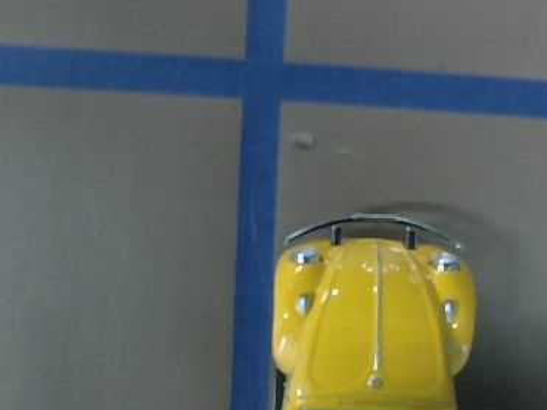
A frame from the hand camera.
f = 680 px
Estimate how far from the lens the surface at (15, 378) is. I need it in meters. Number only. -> 0.183
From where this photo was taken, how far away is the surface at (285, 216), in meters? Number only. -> 0.182
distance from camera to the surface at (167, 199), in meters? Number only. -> 0.183
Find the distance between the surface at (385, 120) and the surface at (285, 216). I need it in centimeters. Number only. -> 3.7
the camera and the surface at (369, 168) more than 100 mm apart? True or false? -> True.
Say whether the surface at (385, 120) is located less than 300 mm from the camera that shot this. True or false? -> True.
